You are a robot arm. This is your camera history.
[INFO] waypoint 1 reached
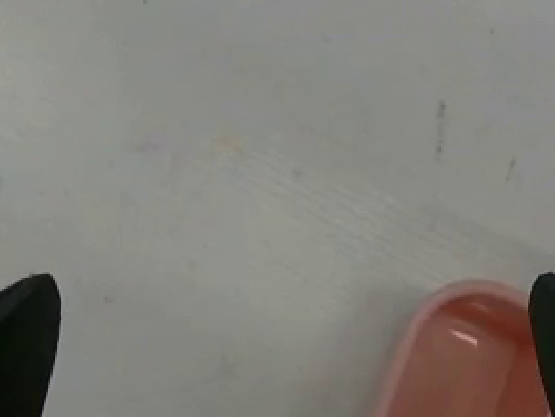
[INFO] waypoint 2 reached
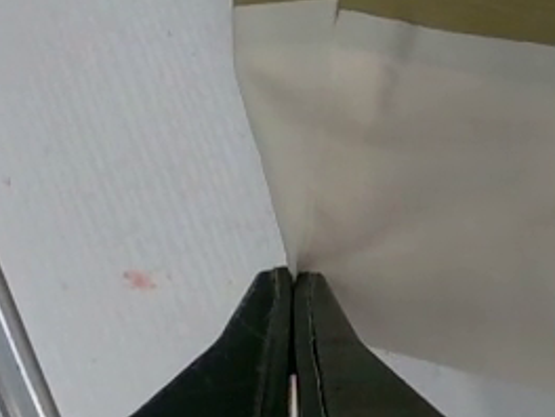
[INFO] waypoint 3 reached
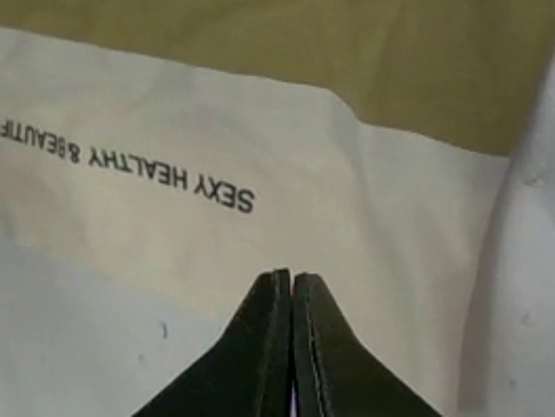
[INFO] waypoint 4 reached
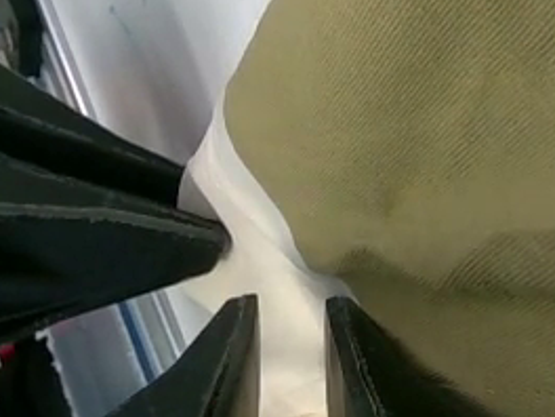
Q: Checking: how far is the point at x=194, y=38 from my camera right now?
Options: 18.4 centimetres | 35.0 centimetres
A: 18.4 centimetres
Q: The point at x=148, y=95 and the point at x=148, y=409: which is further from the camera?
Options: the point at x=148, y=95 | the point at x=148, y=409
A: the point at x=148, y=95
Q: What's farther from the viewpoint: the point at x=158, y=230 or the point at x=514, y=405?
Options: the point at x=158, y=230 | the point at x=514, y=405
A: the point at x=158, y=230
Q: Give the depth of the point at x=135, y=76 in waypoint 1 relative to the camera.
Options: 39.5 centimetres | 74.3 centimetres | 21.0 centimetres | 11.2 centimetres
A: 39.5 centimetres
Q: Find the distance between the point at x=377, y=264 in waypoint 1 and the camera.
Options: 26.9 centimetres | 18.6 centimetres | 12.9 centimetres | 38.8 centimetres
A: 38.8 centimetres
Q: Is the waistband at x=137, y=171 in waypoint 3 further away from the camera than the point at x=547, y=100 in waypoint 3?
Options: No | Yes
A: Yes
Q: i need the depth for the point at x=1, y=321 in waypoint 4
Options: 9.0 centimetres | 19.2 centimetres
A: 19.2 centimetres
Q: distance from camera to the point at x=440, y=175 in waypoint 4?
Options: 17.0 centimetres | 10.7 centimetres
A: 10.7 centimetres
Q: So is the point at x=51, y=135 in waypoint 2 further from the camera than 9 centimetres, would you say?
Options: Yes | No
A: Yes
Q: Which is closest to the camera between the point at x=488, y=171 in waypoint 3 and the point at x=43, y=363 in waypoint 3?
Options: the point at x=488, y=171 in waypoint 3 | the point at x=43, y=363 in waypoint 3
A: the point at x=488, y=171 in waypoint 3
